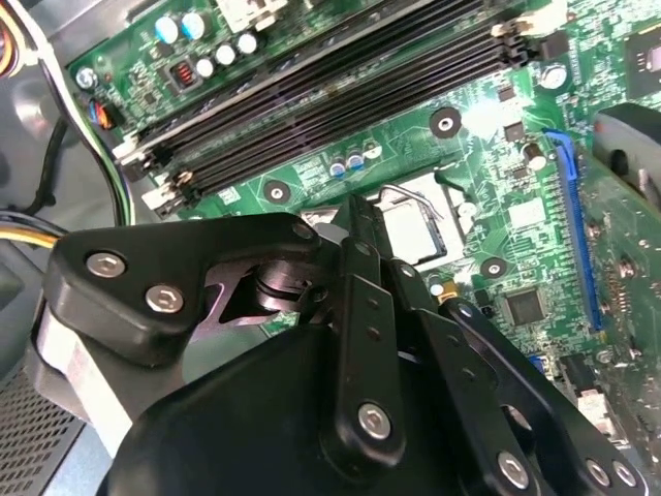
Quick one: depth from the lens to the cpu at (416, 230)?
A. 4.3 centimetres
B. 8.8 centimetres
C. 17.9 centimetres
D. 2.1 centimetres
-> C.
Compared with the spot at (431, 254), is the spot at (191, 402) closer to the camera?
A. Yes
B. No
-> A.
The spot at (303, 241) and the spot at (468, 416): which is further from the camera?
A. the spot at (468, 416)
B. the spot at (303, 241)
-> B.
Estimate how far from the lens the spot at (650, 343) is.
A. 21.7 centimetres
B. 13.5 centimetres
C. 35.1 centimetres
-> B.
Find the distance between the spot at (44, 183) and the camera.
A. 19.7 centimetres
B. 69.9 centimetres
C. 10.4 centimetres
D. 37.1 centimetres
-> A.
